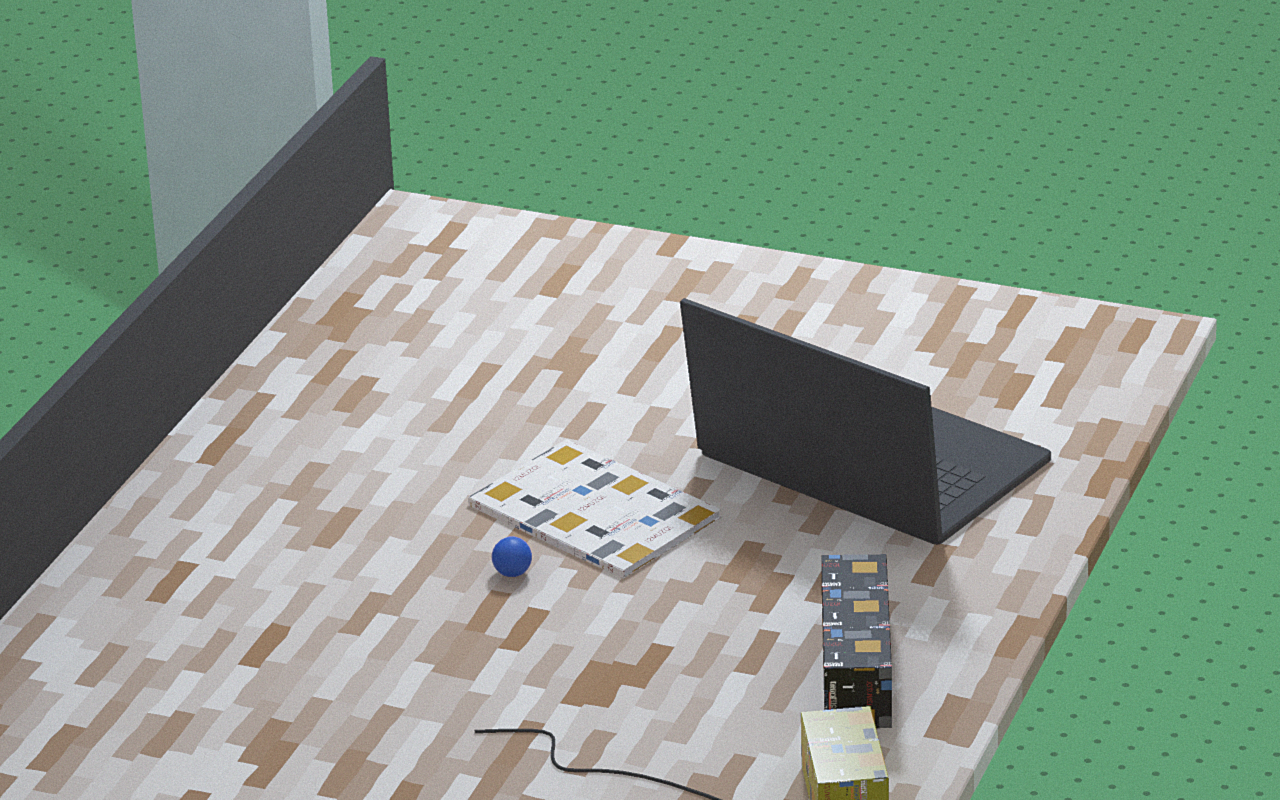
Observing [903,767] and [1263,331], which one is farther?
[1263,331]

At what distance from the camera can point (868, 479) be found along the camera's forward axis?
15.158ft

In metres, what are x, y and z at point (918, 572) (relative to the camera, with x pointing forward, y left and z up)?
(4.566, -0.293, -0.181)

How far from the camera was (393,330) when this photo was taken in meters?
5.042

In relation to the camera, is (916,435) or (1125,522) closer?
(916,435)

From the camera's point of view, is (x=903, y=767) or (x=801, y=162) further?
(x=801, y=162)

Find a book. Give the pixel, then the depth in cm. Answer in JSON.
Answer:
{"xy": [594, 508], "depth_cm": 467.4}

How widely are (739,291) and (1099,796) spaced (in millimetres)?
887

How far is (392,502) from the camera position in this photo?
4.718 metres

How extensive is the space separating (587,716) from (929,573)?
433mm

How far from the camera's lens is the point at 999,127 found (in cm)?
710.5

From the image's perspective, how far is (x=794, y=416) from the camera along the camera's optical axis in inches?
182.78

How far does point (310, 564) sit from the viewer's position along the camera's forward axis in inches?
181.74

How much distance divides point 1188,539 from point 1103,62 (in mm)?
1486

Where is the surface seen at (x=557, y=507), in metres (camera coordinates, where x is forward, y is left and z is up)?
(4.678, 0.089, -0.116)

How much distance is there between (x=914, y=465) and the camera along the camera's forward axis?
4.560 meters

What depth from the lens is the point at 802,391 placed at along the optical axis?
461.2 centimetres

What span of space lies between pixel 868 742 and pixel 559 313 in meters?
1.020
